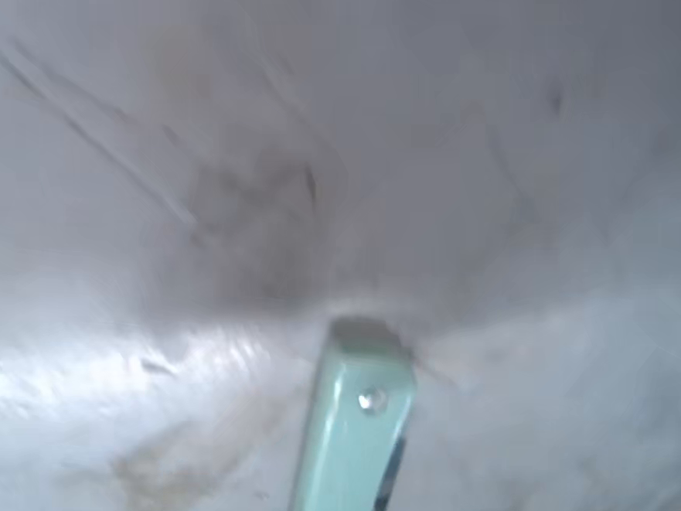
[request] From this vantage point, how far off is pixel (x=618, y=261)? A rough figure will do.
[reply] about 13 centimeters
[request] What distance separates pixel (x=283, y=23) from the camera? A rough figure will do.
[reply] about 10 centimeters
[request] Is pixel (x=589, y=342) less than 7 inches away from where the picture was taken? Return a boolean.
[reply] true
